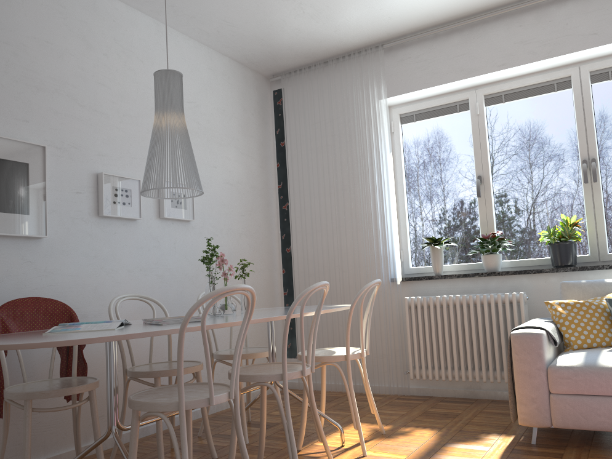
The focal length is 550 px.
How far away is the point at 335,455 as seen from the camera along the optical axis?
2874mm

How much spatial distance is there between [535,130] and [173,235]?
9.37 feet

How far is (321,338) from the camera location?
15.5 feet

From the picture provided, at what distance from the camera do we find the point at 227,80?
468 cm

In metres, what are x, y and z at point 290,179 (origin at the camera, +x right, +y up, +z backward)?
(-0.14, 0.45, -4.97)

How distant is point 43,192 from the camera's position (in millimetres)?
3044

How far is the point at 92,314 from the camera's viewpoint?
3280 millimetres

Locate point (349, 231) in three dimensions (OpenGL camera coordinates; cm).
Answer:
(37, -2, -463)

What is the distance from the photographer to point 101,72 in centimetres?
354

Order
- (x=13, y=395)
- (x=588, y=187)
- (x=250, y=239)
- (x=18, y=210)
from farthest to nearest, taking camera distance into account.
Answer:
(x=250, y=239) > (x=588, y=187) > (x=18, y=210) > (x=13, y=395)

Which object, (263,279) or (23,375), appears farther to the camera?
(263,279)

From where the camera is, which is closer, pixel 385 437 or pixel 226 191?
pixel 385 437

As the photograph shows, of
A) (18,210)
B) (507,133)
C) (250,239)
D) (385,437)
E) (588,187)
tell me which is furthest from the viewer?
(250,239)

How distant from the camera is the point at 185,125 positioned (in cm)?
260

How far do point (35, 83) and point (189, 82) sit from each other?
4.40 ft

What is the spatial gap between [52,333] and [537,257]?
344 centimetres

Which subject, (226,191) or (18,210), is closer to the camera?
(18,210)

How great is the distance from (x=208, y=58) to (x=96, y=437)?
122 inches

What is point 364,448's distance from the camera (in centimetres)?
284

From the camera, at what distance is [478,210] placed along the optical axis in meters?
4.41

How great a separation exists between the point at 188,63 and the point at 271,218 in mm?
1534

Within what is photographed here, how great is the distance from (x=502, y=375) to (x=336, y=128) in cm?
241

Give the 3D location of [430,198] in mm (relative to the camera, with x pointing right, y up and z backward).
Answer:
(1050, 263, -4625)
